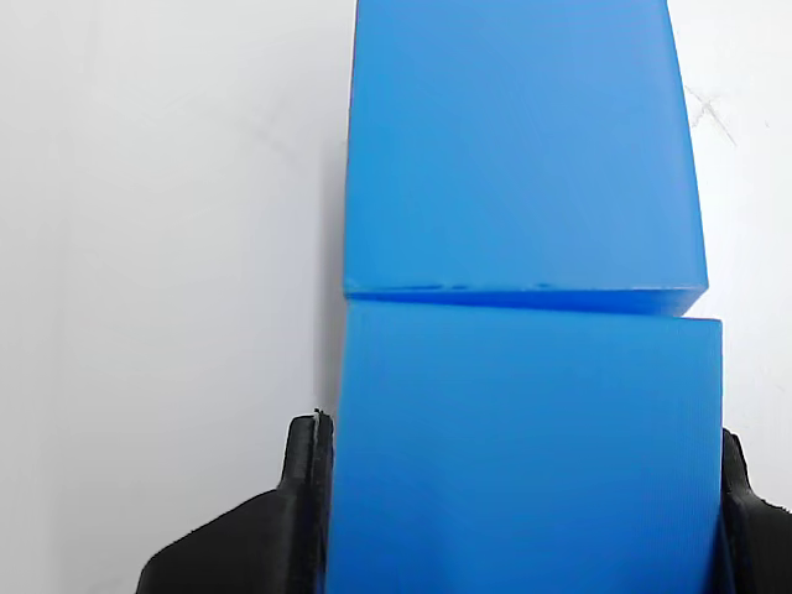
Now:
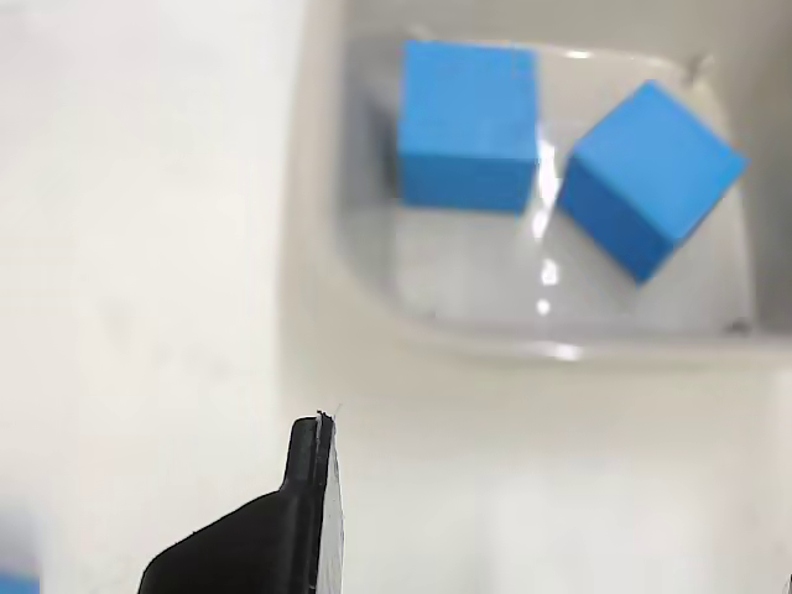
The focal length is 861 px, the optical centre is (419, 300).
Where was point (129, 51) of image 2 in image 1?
out of view
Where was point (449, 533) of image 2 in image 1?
out of view
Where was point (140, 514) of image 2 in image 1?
out of view
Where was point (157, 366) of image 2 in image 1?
out of view
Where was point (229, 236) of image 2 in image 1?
out of view
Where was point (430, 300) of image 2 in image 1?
out of view
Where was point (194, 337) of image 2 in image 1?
out of view
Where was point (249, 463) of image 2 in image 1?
out of view
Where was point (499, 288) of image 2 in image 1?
out of view
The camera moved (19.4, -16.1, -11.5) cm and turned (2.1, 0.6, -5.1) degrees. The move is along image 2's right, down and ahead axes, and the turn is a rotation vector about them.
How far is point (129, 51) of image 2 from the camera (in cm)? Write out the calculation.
Same point in image 1: out of view, so can't triangulate
Estimated depth ≈ 36.1 cm
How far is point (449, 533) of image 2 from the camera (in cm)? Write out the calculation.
Same point in image 1: out of view, so can't triangulate
Estimated depth ≈ 30.0 cm
